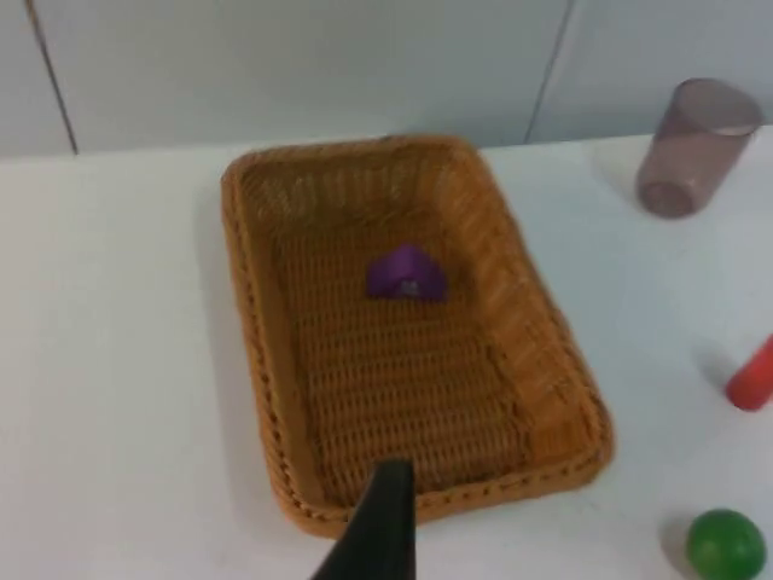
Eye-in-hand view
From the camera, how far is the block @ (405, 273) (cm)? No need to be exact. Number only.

55

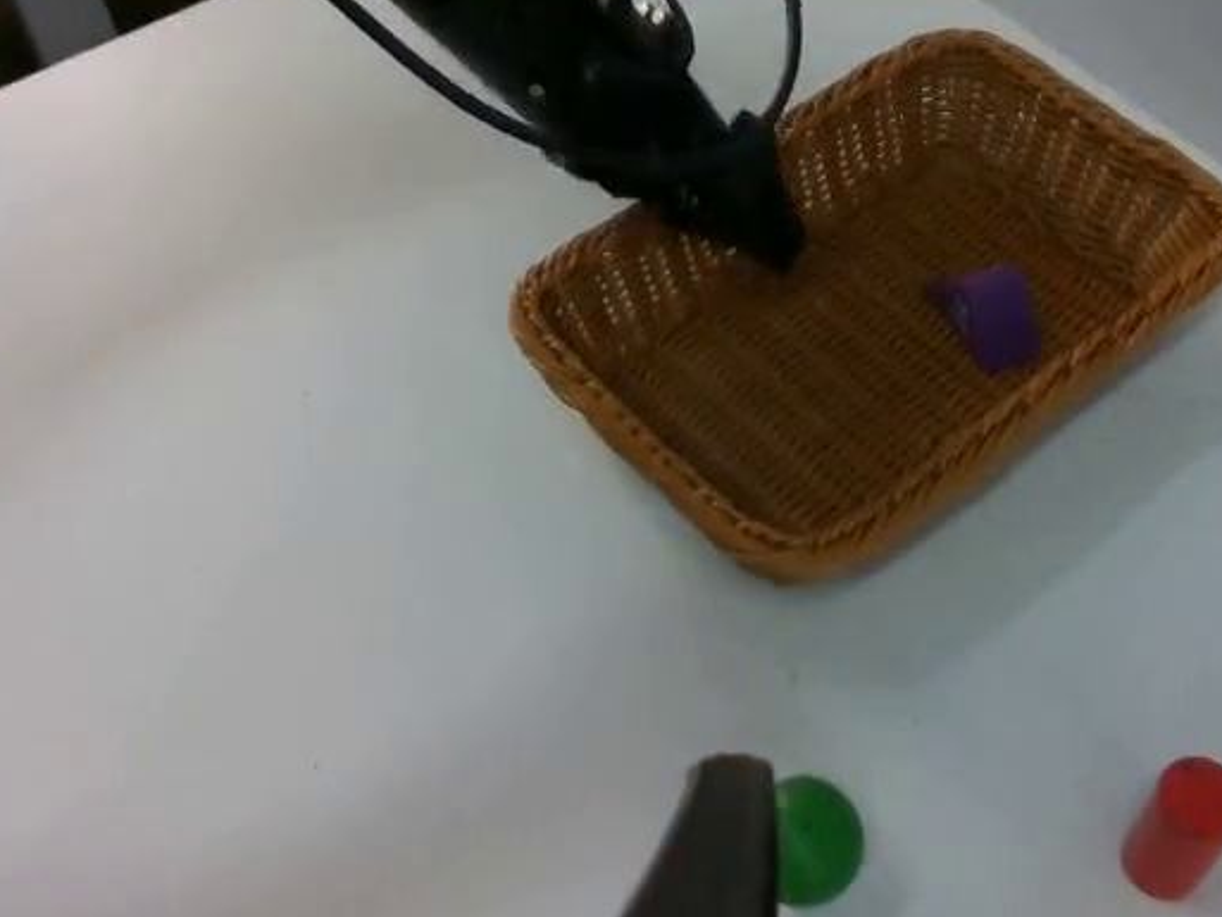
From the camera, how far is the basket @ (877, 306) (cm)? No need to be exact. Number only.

70

